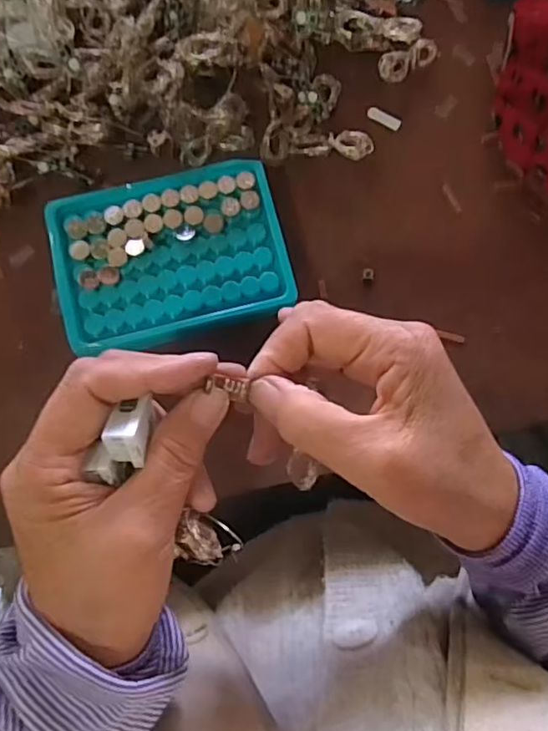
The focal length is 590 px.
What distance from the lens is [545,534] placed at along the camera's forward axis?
0.773 ft

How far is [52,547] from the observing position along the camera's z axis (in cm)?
22.6

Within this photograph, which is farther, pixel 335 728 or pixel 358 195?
pixel 358 195

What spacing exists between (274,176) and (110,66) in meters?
0.123

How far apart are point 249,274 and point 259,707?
228mm

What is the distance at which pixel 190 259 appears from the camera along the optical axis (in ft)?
1.168

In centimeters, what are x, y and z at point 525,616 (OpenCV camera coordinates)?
(11.0, 11.0, 25.1)

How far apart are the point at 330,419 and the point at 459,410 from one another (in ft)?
0.175

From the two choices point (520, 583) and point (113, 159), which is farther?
point (113, 159)

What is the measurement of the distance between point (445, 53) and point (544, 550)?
341 millimetres

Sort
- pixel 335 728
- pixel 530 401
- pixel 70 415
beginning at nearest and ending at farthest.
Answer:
pixel 70 415
pixel 335 728
pixel 530 401

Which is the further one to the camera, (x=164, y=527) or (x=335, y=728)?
(x=335, y=728)

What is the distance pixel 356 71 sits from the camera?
411 mm

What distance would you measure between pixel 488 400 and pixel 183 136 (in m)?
0.259

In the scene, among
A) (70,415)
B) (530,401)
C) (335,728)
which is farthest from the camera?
(530,401)

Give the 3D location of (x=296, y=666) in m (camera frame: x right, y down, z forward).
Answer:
(0.012, 0.163, 0.319)

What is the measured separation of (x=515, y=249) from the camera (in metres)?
0.380

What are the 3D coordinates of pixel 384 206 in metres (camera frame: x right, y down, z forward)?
(0.074, -0.105, 0.390)

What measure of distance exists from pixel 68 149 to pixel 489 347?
0.988 feet

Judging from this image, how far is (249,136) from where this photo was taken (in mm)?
400

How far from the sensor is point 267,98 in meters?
0.402

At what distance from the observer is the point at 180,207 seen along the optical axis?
0.358 m

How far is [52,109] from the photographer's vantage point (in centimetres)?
39.8
